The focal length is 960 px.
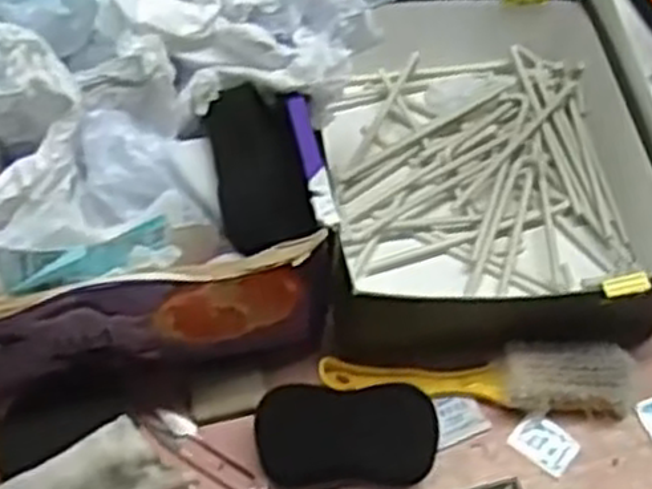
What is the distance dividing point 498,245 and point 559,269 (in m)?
0.052

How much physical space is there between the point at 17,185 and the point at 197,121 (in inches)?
4.88

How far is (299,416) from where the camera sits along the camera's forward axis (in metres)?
0.663

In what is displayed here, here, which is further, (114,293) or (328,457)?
(328,457)

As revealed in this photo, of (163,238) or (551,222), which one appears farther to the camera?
(551,222)

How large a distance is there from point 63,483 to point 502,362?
31.8cm

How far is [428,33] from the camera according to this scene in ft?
3.055

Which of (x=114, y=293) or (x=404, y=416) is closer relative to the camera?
(x=114, y=293)

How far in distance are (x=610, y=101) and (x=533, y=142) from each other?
7.9 centimetres

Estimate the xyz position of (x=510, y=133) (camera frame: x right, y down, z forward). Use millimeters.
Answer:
(159, -95, 827)

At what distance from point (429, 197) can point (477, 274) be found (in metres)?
0.085

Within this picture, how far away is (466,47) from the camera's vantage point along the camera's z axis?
36.21 inches

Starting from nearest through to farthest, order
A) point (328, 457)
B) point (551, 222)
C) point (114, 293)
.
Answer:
point (114, 293), point (328, 457), point (551, 222)

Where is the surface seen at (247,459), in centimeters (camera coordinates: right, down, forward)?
(-5.5, 15.0, 66.8)

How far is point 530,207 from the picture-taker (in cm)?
79.4

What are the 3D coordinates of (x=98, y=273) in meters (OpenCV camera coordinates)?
(-0.140, 0.018, 0.595)

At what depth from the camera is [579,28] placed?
0.847 meters

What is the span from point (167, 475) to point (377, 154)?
13.09 inches

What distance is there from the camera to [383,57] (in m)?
0.950

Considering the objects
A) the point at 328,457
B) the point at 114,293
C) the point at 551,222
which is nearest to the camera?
the point at 114,293

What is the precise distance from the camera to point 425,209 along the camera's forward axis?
79.7cm

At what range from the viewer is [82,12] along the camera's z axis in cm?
64.3

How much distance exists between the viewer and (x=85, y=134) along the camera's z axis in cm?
63.8
